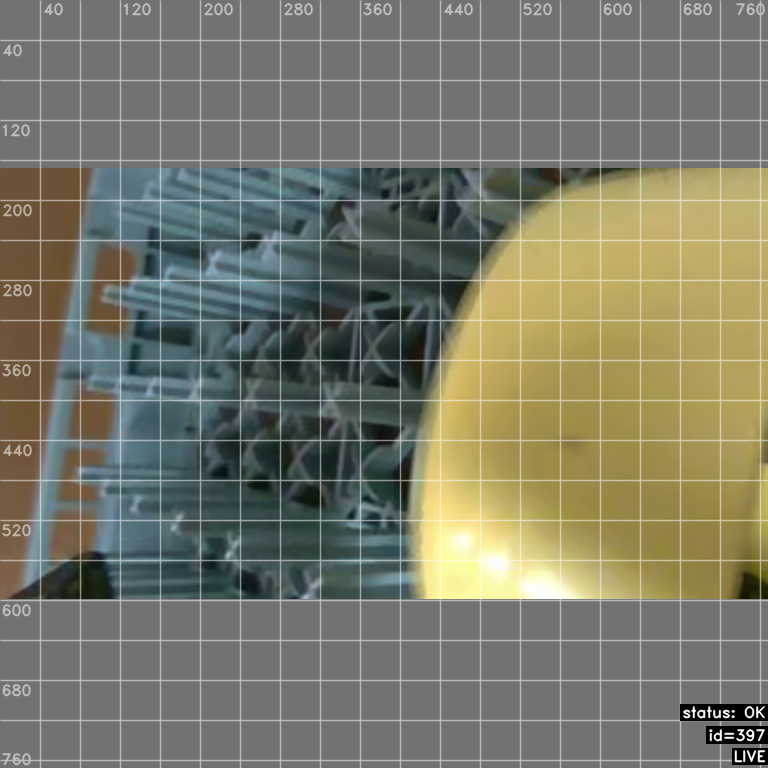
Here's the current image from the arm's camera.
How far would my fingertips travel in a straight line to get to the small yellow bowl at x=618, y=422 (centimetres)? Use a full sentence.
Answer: The Euclidean distance from the gripper fingertips to the small yellow bowl at x=618, y=422 is 3.7 cm.
